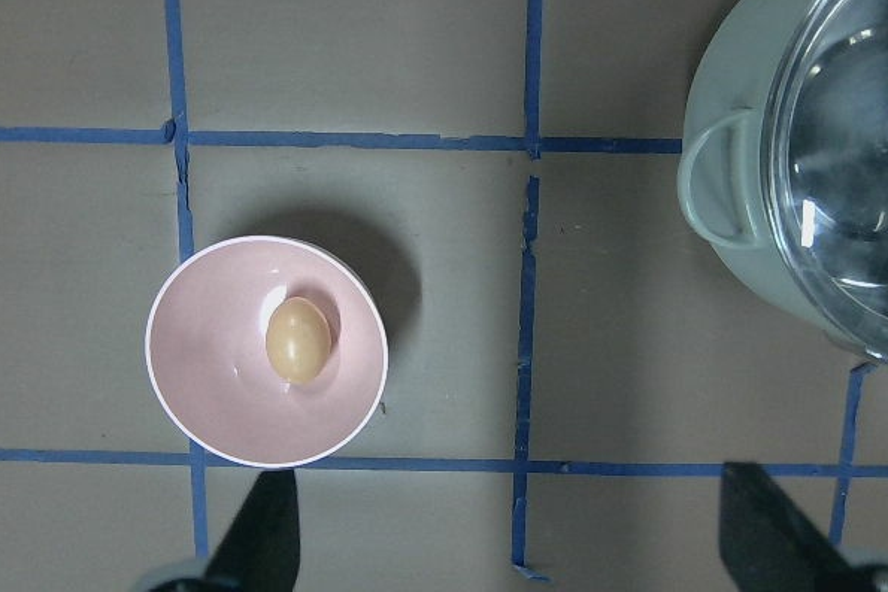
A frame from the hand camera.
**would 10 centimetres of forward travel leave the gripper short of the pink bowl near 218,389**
yep

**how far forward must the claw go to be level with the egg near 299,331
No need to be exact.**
About 29 centimetres along the axis.

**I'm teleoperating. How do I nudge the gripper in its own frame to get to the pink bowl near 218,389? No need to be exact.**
The gripper should go 17 centimetres left, 8 centimetres down and 30 centimetres forward.

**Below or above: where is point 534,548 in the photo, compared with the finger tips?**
In the photo, point 534,548 is below the finger tips.

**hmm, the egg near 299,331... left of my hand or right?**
Going by the photo, left.

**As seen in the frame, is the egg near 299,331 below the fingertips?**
Nope.

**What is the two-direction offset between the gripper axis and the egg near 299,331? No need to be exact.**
To line the gripper up with the egg near 299,331 in its own frame, it should move 11 centimetres left and 4 centimetres down.

